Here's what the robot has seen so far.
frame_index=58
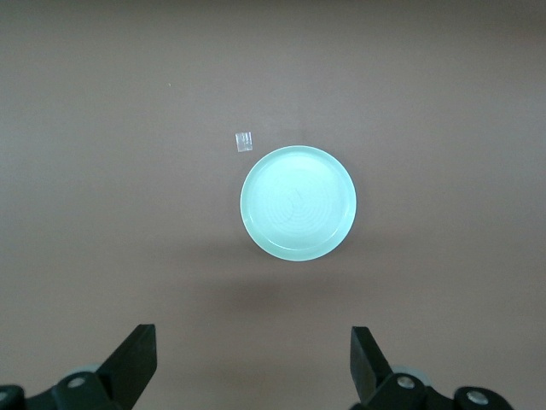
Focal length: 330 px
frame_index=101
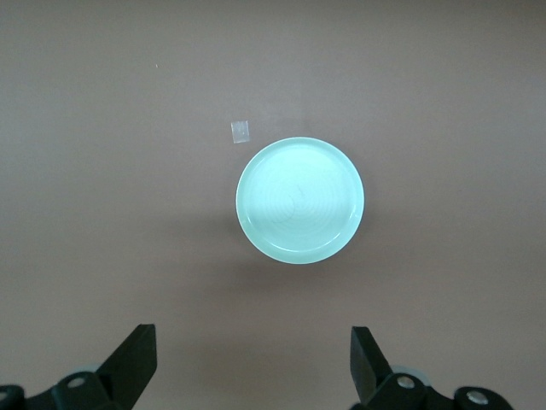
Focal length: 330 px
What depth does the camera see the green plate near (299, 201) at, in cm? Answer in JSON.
{"value_cm": 49.2}
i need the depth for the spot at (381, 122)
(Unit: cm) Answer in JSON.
{"value_cm": 47.8}
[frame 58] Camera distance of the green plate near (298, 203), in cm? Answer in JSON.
{"value_cm": 54.1}
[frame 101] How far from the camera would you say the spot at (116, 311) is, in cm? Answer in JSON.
{"value_cm": 52.0}
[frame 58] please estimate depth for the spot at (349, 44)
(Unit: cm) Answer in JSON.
{"value_cm": 52.1}
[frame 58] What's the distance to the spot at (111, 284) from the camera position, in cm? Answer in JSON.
{"value_cm": 55.8}
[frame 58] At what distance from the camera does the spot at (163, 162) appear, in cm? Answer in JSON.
{"value_cm": 54.0}
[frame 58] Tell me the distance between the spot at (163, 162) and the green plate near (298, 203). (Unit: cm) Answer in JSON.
{"value_cm": 23.0}
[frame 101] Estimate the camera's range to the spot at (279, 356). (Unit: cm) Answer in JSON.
{"value_cm": 53.1}
